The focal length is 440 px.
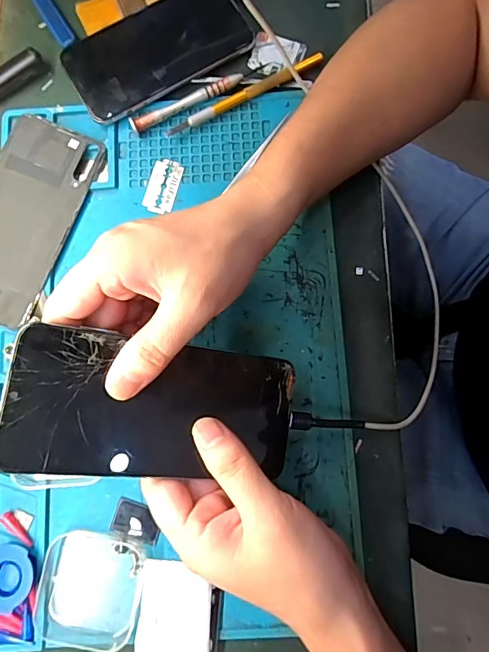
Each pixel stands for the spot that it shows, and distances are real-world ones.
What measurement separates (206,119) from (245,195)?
0.422ft

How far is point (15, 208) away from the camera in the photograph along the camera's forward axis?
32.5cm

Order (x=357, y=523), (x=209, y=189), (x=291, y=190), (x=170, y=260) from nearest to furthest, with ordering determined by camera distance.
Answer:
1. (x=170, y=260)
2. (x=291, y=190)
3. (x=357, y=523)
4. (x=209, y=189)

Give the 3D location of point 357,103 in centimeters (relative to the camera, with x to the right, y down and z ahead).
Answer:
(6.9, -13.6, 25.8)

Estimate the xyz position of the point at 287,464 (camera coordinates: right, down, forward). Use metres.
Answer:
(0.029, 0.093, 0.308)

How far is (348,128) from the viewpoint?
0.850ft

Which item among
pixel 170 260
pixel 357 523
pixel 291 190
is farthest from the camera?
pixel 357 523

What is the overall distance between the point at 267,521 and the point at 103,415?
0.098 meters

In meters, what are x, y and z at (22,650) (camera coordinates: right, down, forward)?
(-0.140, 0.204, 0.302)

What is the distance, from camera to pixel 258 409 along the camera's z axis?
26.7cm

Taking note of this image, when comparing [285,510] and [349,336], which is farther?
[349,336]

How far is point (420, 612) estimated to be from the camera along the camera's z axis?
1.007m

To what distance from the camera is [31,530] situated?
31.1 centimetres

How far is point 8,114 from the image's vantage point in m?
0.338

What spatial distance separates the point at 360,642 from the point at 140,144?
1.127 ft

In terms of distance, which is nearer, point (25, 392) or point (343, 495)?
point (25, 392)

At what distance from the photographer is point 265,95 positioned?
1.080 feet

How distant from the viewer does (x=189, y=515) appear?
240mm

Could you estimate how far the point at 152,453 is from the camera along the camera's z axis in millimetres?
245

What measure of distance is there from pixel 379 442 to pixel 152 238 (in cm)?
20.4

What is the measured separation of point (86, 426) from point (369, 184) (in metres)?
0.247

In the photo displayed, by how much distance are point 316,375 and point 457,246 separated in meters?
0.344

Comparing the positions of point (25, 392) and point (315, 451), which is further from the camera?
point (315, 451)
